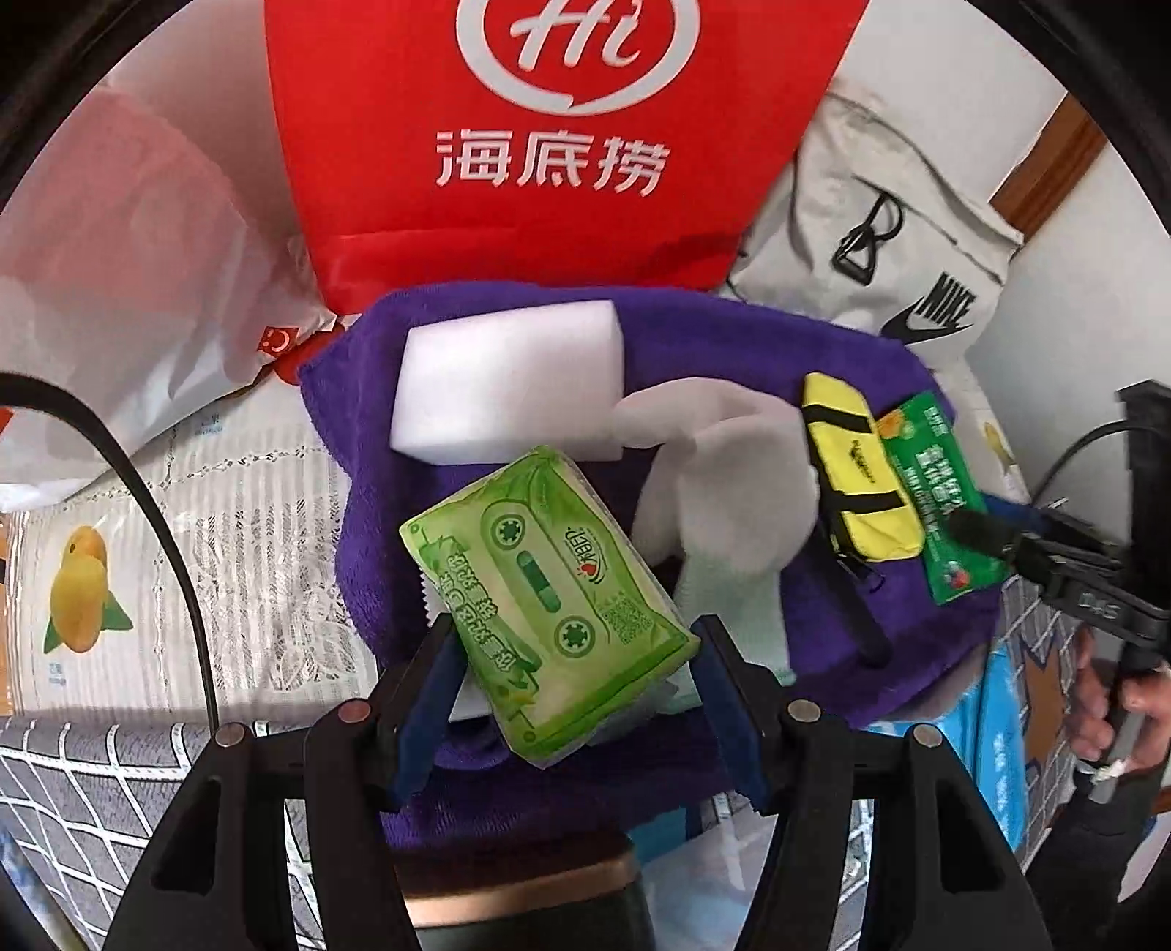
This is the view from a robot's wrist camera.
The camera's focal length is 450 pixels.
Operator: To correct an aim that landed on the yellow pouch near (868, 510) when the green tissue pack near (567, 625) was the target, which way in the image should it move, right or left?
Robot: Left.
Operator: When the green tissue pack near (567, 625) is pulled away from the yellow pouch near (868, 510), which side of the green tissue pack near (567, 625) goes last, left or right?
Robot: Right.
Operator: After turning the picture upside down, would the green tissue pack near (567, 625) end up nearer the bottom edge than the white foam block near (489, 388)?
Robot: No.
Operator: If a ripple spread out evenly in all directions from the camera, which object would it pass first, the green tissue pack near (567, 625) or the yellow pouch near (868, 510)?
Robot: The green tissue pack.
